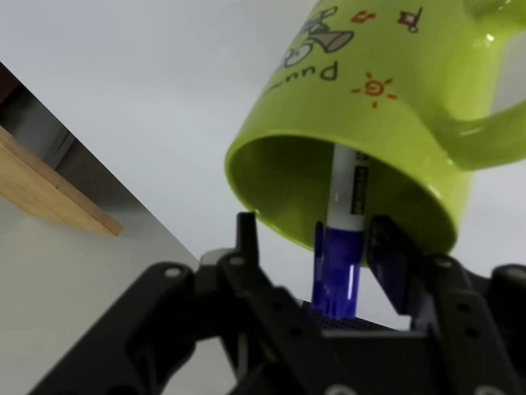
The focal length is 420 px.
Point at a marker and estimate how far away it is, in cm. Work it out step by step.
Pixel: (338, 236)
Edges: (315, 230), (364, 234)
Size in the image = sqrt((364 - 315)^2 + (234 - 230)^2) = 49 px
Physical size ≈ 2.1 cm
Depth = focal length * physical size / size in the image = 420 * 2.1 / 49 = 18.0 cm
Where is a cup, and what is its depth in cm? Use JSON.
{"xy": [382, 85], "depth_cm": 12.8}
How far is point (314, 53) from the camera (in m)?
0.145
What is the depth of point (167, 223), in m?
0.587
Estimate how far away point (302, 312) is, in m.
0.097
